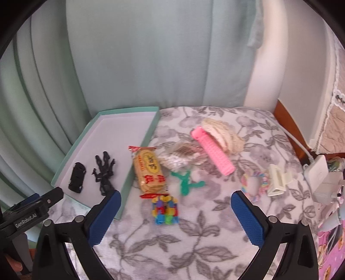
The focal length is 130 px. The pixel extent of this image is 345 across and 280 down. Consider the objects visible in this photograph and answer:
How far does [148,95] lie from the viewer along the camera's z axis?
13.66 inches

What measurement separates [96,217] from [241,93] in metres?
0.408

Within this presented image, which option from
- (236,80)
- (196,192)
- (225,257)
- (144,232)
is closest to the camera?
(225,257)

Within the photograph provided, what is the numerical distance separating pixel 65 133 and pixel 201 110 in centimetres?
43.0

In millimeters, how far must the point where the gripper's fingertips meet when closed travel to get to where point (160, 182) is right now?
86

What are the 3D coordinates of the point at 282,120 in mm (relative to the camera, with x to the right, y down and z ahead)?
(315, -91, 282)

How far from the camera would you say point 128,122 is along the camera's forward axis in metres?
0.368

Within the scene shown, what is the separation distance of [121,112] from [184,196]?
31.5 cm

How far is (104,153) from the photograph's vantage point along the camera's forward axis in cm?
26.6

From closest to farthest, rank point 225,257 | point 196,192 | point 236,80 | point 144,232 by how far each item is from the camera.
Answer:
point 225,257
point 144,232
point 196,192
point 236,80

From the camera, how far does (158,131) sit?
1.078ft

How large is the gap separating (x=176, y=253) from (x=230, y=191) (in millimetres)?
134

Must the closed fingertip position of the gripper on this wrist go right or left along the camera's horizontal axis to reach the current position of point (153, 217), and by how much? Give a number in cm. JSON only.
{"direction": "left", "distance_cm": 3.6}

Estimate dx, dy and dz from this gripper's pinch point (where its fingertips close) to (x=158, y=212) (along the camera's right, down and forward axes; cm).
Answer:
(-2.2, 4.7, 3.9)

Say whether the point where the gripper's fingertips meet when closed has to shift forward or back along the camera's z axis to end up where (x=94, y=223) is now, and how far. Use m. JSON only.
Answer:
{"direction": "back", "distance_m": 0.070}

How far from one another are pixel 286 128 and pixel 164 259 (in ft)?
1.362

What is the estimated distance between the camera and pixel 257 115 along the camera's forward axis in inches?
12.73

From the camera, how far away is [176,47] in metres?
0.229

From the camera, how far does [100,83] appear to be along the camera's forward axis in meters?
0.303

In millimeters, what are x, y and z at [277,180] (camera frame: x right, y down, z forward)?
(171, 49, 169)

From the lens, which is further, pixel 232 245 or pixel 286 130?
pixel 286 130

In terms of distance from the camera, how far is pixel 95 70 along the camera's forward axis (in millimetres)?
264

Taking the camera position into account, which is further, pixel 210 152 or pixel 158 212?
pixel 210 152

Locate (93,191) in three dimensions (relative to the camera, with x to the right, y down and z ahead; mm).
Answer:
(-173, 83, 237)

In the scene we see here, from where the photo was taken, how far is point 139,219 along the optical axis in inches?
7.67

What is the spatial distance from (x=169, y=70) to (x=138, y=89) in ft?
0.346
